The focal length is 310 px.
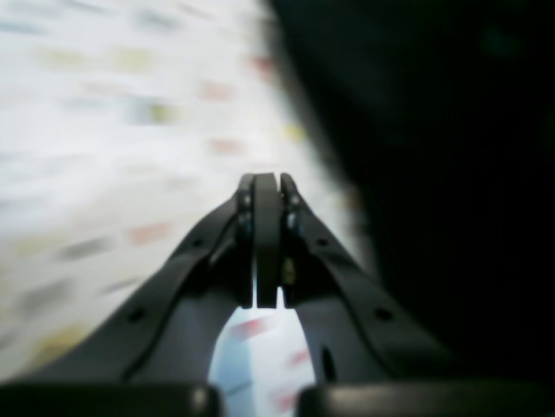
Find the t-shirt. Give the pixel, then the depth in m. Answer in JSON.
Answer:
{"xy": [466, 173], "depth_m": 0.167}

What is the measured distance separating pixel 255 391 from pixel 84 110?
0.14 m

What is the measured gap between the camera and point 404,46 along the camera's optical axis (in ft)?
0.54

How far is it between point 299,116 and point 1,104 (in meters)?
0.12

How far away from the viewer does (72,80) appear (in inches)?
4.93

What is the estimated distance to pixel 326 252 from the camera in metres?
0.08

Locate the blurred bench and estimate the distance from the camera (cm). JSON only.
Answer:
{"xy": [32, 145], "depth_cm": 12.0}

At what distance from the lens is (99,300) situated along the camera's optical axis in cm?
12.4

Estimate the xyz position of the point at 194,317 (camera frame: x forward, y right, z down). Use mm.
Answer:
(76, -20, 26)

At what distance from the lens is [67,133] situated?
0.407ft

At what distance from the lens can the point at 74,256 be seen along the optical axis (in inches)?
4.84

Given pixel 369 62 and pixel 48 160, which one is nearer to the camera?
pixel 48 160

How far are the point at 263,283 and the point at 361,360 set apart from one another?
0.140 feet

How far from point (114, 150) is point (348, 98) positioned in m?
0.11

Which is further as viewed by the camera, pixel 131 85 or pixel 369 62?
pixel 369 62

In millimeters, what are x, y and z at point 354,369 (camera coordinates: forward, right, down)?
(64, 16, 33)

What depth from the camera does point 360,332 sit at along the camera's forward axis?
0.199 ft

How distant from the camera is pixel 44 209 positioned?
0.397ft
